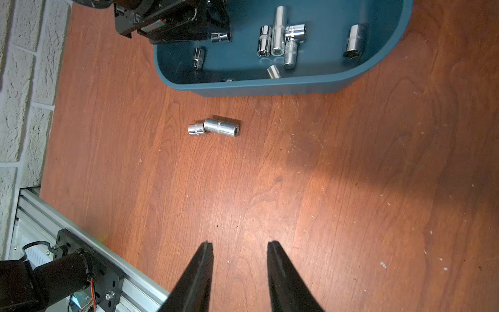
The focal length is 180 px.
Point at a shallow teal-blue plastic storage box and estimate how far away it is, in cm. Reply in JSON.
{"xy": [253, 14], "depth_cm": 23.4}
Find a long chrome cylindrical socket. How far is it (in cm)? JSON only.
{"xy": [266, 30], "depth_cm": 21.4}
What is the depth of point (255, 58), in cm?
23.1
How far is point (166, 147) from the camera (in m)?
0.285
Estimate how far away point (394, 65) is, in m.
0.177
